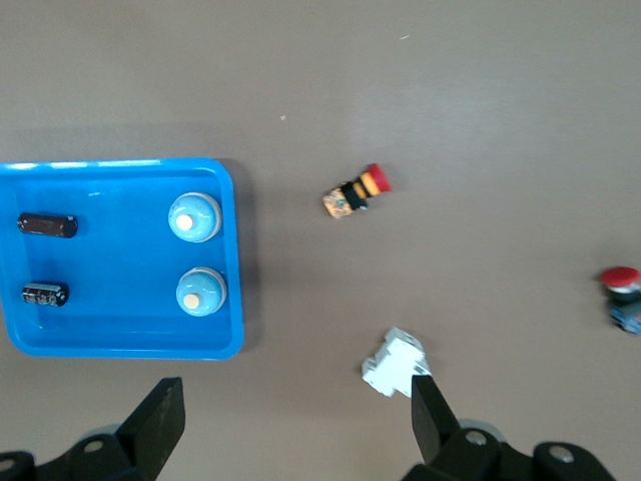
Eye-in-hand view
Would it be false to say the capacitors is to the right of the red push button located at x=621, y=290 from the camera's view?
Yes
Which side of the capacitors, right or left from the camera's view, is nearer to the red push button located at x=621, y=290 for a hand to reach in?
Right
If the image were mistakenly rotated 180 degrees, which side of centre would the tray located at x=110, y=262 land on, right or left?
Right
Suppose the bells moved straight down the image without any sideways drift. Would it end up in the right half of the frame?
No
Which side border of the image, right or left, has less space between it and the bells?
Left
